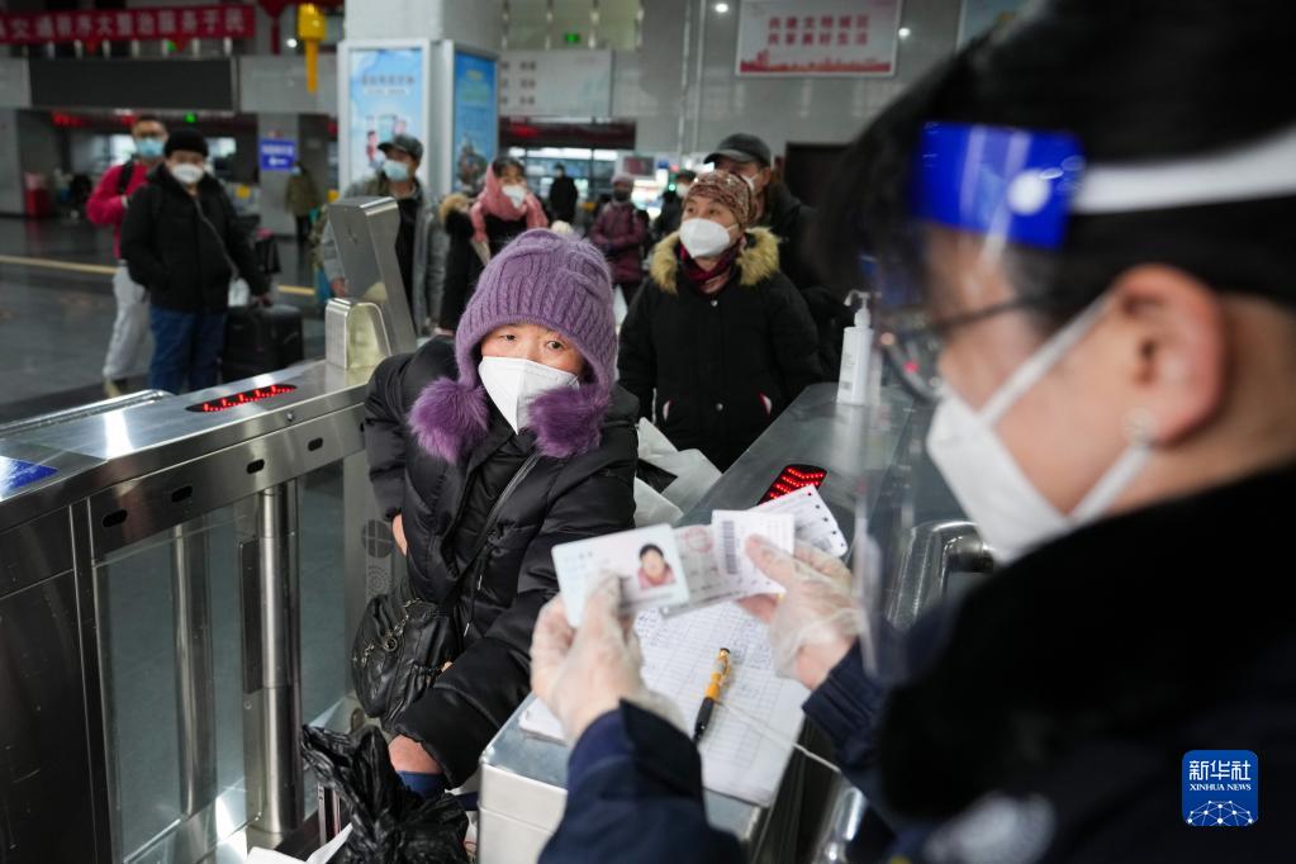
| the printed paper form at x=744, y=689 camera depth | 136.7 cm. |
| camera-to-black shoulder bag at x=416, y=631 distance | 193.0 cm. |
| the spot at pixel x=1066, y=166 distance to camera | 82.7 cm. |
| the spot at pixel x=1234, y=449 depth value | 81.5 cm. |
| the spot at pixel x=1074, y=395 depth estimate | 86.1 cm. |
